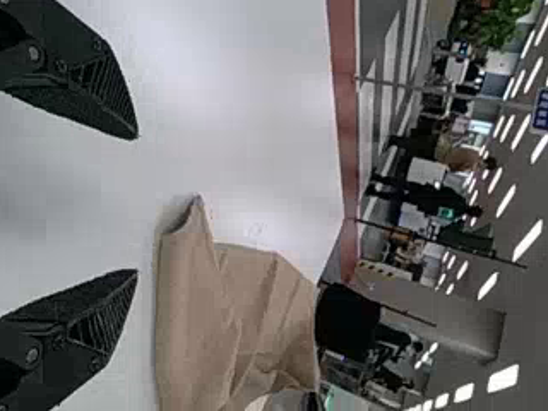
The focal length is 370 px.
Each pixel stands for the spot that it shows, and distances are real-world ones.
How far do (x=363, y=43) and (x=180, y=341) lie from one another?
3.76m

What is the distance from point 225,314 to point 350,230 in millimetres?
5315

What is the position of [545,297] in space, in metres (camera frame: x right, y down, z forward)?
(3.609, 1.220, 4.904)

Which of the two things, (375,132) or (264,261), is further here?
(375,132)

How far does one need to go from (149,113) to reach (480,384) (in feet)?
24.83

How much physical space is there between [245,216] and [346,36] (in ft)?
9.97

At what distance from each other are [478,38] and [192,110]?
35.555 feet

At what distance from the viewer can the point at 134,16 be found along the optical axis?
26.4 cm

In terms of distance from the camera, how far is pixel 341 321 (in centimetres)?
499.7

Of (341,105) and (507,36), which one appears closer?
(341,105)

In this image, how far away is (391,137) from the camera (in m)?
6.35

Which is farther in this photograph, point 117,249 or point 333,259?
point 333,259

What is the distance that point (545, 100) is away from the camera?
117.10 inches

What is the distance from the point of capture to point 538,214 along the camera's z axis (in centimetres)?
627.2

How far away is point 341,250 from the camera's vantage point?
17.818 feet

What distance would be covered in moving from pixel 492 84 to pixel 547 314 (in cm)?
1113.7

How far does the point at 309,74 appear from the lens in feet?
1.81

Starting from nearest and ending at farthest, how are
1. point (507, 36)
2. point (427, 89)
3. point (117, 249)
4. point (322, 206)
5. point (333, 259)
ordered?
1. point (117, 249)
2. point (322, 206)
3. point (427, 89)
4. point (333, 259)
5. point (507, 36)

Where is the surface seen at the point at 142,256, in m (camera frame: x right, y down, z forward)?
(-0.123, 0.048, 0.349)

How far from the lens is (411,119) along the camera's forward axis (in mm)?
8246

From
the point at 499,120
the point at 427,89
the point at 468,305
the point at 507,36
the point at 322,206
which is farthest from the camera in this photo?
the point at 499,120

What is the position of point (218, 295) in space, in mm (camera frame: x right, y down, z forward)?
(-71, 114, 471)

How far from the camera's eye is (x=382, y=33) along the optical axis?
409.0cm
